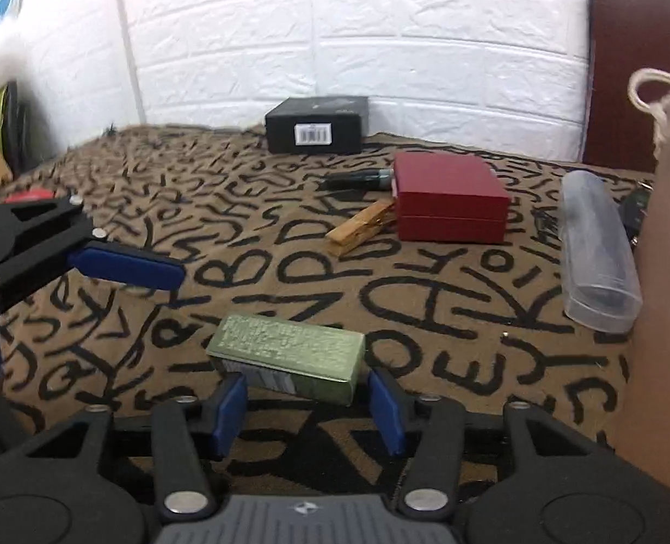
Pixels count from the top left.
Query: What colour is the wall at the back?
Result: The wall at the back is white.
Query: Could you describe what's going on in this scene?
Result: A gripper with blue-padded fingers is positioned around a small box on a brown cloth covered in black letters. Behind it are several other items, including another box, a marker, a wooden piece and a clear plastic case. A white brick-patterned wall stands at the back.
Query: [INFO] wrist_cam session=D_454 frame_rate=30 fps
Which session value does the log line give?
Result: D_454
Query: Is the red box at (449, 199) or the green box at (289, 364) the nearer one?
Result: green box
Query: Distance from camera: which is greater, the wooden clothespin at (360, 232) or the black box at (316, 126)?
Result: black box
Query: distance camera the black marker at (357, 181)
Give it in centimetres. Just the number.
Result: 29.5
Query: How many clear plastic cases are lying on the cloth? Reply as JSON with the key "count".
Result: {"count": 1}
